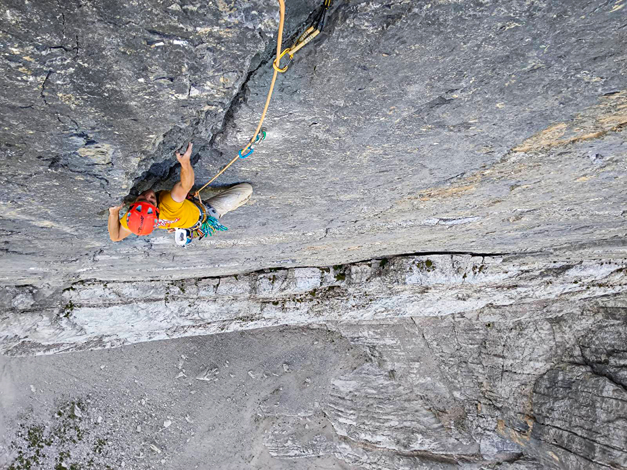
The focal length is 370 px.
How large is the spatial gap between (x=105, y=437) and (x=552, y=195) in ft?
36.4

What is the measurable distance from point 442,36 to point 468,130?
1001mm

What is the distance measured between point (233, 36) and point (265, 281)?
528cm

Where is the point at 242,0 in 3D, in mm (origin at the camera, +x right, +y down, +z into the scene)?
(-351, -1155, 1800)

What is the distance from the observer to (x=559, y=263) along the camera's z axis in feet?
21.0

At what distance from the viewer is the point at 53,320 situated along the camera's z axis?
237 inches

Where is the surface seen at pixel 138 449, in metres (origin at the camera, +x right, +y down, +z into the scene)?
(-4.59, 5.62, 9.59)

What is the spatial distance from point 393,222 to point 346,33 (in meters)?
3.09

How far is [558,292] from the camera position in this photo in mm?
7012

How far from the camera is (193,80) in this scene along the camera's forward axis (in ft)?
7.04

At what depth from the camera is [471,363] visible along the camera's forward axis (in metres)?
8.88

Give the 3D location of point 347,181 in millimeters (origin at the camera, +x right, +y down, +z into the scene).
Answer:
(348, -542, 3734)

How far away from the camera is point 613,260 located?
6.24 meters

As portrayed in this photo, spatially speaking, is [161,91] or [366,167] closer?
[161,91]

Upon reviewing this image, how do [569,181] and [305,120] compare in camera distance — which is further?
[569,181]

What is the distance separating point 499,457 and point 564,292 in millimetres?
4872

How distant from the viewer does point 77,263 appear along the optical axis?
4.87 metres

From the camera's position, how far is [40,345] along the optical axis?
22.2 ft

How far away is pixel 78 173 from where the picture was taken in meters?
2.79

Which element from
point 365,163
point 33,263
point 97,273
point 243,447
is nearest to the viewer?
point 365,163

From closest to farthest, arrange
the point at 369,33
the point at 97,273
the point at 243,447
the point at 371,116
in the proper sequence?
the point at 369,33 → the point at 371,116 → the point at 97,273 → the point at 243,447

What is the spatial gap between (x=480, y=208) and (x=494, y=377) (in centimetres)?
603

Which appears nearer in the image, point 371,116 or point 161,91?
point 161,91
